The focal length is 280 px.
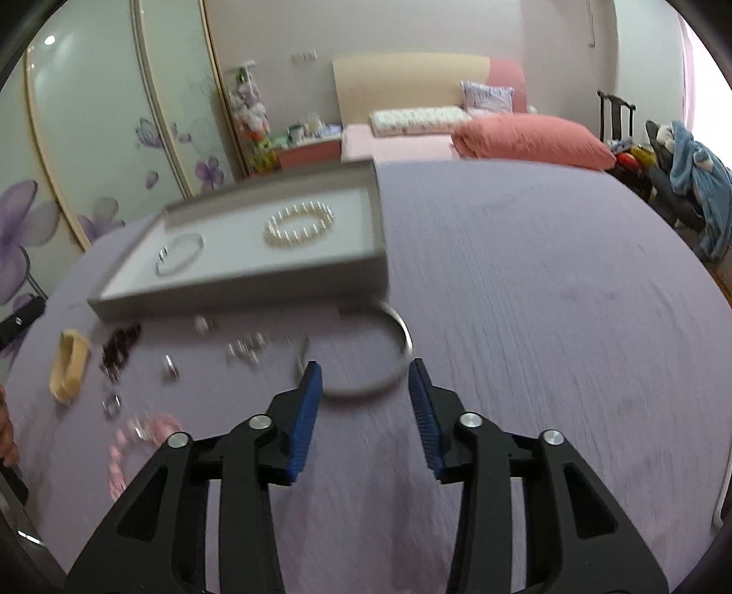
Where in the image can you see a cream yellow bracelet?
(68,365)

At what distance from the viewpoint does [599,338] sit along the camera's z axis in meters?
0.139

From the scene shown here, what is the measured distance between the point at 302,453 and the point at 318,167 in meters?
0.325

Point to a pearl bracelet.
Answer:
(298, 225)

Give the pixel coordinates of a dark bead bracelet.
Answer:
(121, 350)

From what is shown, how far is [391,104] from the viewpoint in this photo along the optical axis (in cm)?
172.0

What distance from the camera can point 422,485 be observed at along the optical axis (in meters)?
0.106

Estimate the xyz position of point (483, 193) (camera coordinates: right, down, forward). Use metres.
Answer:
(0.135, -0.118, 0.290)

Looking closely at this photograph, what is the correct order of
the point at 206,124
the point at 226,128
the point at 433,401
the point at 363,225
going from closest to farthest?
the point at 433,401, the point at 363,225, the point at 206,124, the point at 226,128

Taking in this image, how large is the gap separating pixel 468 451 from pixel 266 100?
7.830ft

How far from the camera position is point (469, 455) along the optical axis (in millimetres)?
66

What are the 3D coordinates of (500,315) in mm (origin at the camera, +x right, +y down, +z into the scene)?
(87, 13, 168)

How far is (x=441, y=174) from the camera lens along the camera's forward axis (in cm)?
33.7

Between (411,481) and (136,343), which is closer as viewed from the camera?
(411,481)

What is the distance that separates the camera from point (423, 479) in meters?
0.108

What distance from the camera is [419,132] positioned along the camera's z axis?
4.938ft

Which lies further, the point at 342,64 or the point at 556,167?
the point at 342,64

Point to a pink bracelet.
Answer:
(130, 440)

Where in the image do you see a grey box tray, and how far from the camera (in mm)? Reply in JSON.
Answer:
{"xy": [238, 297], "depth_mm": 188}

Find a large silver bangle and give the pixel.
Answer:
(367, 353)

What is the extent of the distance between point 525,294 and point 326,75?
219.5 centimetres

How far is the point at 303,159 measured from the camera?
176.8 cm

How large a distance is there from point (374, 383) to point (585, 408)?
0.405 ft
